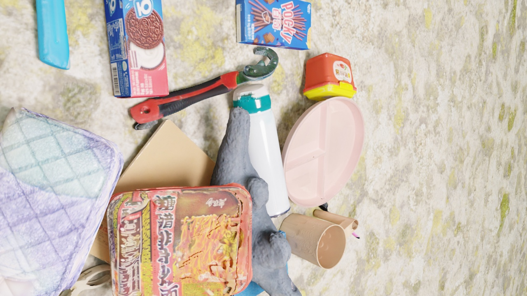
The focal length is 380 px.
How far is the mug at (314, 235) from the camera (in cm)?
73.1
